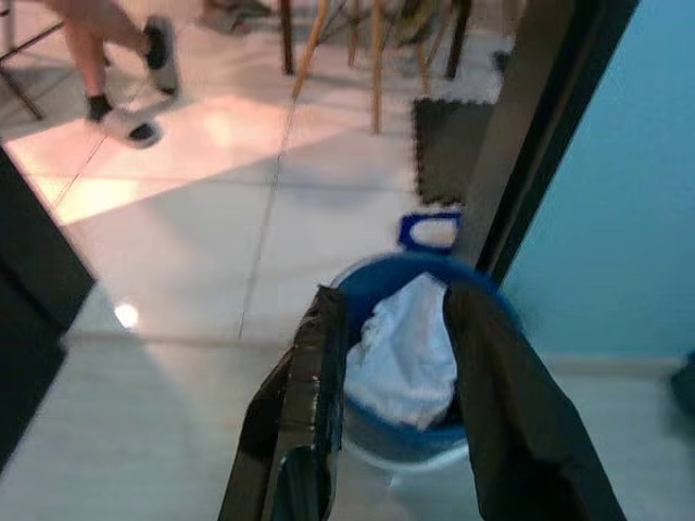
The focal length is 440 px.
depth of the spot at (x=96, y=197)
Tell me briefly.
Answer: The camera sees the spot at (x=96, y=197) at a depth of 1.140 m.
depth of the spot at (x=95, y=33)
Tell me briefly.
Answer: The camera sees the spot at (x=95, y=33) at a depth of 1.111 m.
depth of the spot at (x=232, y=488)
Tell me briefly.
Answer: The camera sees the spot at (x=232, y=488) at a depth of 0.061 m.
depth of the spot at (x=213, y=269)
Tell me briefly.
Answer: The camera sees the spot at (x=213, y=269) at a depth of 1.002 m.
depth of the spot at (x=424, y=341)
Tell me briefly.
Answer: The camera sees the spot at (x=424, y=341) at a depth of 0.669 m.
depth of the spot at (x=453, y=233)
Tell me briefly.
Answer: The camera sees the spot at (x=453, y=233) at a depth of 1.087 m.
